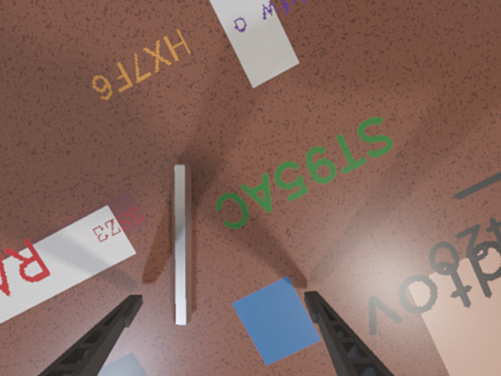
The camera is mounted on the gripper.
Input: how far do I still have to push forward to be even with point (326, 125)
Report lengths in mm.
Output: about 8mm
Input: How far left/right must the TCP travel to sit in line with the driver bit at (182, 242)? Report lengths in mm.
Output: left: 19mm
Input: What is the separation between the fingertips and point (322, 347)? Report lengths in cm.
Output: about 5.9cm
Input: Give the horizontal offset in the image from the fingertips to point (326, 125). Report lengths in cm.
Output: right: 4.8cm
